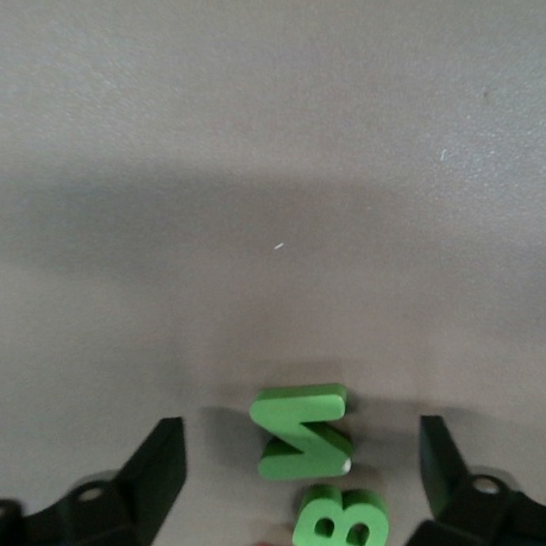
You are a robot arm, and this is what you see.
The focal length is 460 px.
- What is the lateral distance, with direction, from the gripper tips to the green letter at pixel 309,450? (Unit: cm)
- 0.3 centimetres right.
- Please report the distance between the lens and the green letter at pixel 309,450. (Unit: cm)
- 15.5 centimetres.
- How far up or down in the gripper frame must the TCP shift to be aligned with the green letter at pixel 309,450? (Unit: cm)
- 0.3 centimetres down.
